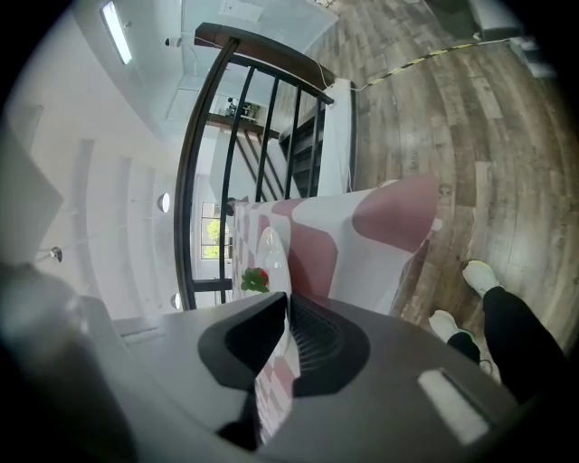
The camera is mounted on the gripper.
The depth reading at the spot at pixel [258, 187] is 30 inches.
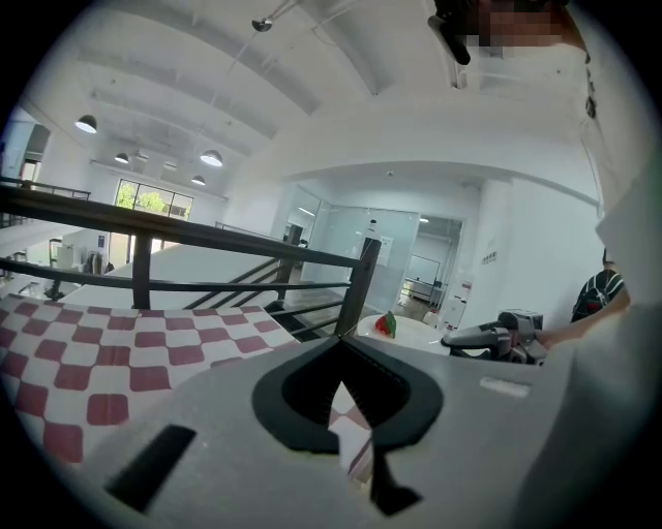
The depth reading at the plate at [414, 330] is 11 inches.
